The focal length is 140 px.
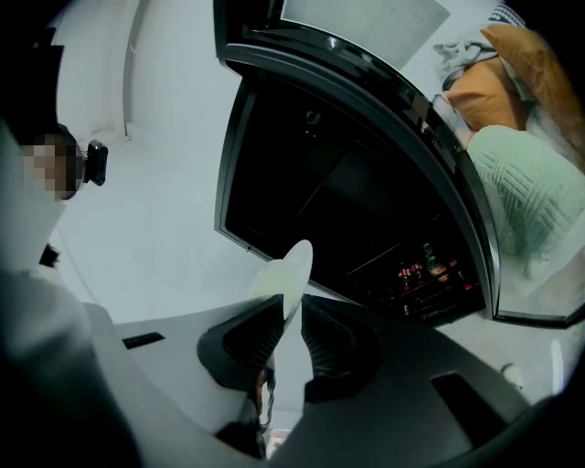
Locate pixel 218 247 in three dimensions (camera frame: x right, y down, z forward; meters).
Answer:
(-0.254, 0.068, 0.440)

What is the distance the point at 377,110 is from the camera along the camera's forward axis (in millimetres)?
69

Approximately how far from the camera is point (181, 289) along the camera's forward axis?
0.401m

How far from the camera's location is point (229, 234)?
0.323 metres

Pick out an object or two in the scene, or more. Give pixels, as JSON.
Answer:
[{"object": "green quilted cushion", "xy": [517, 182]}]

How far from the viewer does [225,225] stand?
30.3 centimetres

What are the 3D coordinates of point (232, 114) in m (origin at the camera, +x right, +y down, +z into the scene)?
(-0.077, -0.144, 0.139)

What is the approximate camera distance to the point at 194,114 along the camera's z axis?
1.502 ft

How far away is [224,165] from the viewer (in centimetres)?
19.4

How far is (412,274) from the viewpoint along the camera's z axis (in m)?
0.431

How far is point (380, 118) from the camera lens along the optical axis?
7.3 centimetres
